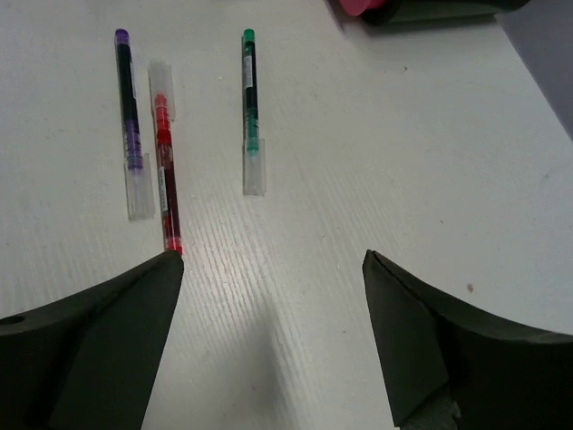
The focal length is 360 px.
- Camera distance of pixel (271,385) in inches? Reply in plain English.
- The depth is 8.2 inches.
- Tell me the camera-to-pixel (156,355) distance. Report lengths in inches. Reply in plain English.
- It's 4.9 inches away.
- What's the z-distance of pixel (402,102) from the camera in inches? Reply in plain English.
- Somewhere near 12.6 inches.
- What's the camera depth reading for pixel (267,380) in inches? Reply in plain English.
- Estimated at 8.2 inches.
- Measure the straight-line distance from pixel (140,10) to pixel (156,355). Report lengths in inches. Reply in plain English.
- Just about 10.3 inches.
